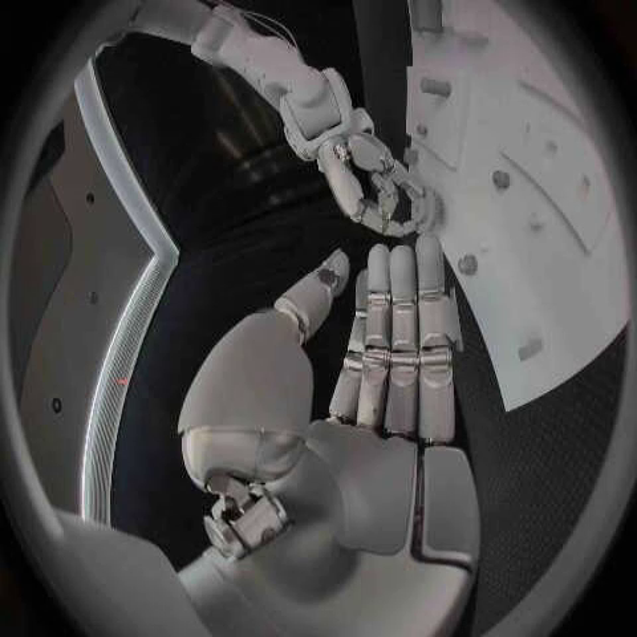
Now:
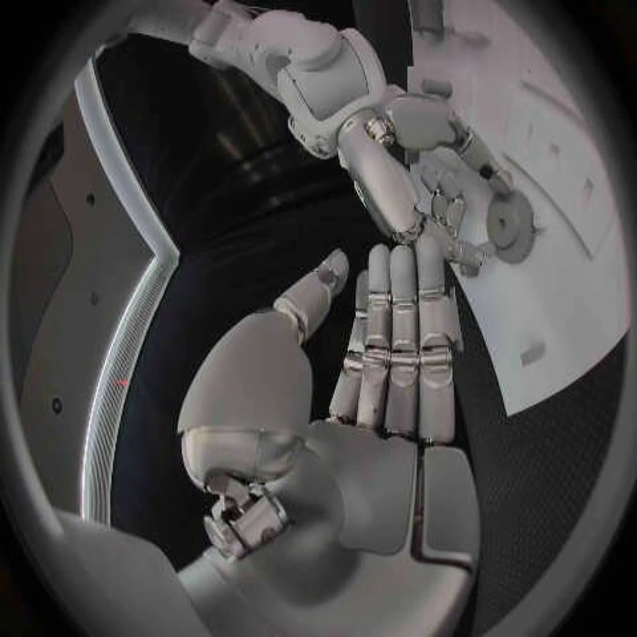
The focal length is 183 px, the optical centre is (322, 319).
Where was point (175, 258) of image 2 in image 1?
[175, 257]
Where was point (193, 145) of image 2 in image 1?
[192, 144]
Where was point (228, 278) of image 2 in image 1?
[228, 277]
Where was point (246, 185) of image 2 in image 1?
[245, 184]
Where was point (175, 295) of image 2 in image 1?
[175, 294]
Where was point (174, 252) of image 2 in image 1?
[174, 251]
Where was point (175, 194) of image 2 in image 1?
[175, 193]
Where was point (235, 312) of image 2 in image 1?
[235, 311]
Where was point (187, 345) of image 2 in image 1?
[187, 344]
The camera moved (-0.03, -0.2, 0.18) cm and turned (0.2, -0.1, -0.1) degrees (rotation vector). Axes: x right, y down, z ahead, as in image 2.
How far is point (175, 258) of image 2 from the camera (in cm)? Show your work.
Same point in image 1: (175, 257)
Lens distortion: too large to triangulate
Depth ≈ 128.7 cm
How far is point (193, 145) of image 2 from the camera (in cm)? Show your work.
Same point in image 1: (192, 144)
Lens distortion: too large to triangulate
Depth ≈ 83.1 cm
